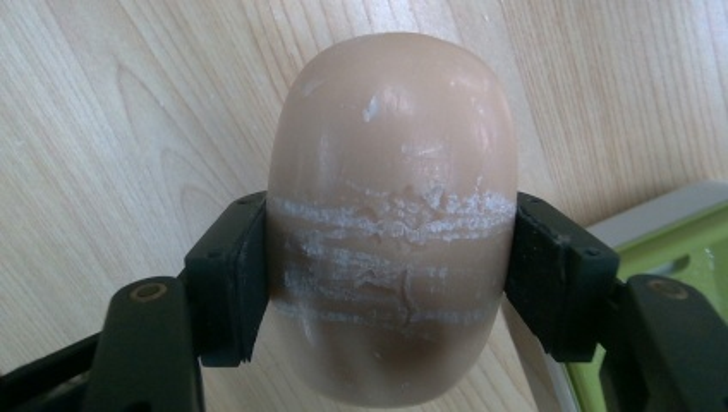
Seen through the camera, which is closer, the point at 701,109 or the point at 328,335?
the point at 328,335

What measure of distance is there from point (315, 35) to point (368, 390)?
107mm

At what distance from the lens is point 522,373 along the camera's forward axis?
0.16 m

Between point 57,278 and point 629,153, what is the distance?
22.4 cm

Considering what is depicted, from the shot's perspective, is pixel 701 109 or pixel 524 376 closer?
pixel 701 109

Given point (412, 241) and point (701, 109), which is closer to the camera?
point (412, 241)

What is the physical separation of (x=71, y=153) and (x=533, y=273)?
154 mm

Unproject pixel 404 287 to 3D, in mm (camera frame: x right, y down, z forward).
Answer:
(7, 15, 66)

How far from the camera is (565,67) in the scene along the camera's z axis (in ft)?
0.43

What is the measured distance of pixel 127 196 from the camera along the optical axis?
138 millimetres

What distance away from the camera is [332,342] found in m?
0.07

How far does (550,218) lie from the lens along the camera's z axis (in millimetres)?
80

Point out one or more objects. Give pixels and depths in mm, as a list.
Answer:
- tan soap bar [395,224]: 63 mm

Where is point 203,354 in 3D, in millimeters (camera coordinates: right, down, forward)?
(-30, 28, 69)

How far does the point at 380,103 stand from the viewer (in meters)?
0.06

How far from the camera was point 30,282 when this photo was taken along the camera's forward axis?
0.14 m

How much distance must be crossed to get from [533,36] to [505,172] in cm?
8.4

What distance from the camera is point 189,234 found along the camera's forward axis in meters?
0.14
